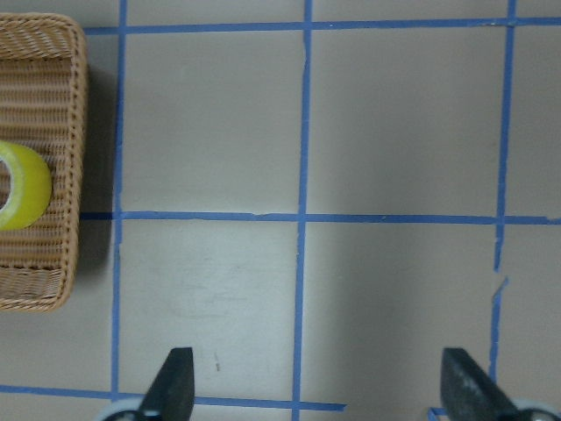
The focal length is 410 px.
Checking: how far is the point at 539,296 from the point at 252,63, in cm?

45.4 centimetres

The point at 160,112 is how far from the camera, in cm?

52.1 centimetres

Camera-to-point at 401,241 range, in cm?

50.2 centimetres

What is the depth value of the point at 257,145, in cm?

51.3 centimetres

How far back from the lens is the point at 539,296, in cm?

49.2 centimetres

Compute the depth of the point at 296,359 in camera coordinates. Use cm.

51.6 centimetres

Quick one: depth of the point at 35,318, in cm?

54.1 centimetres

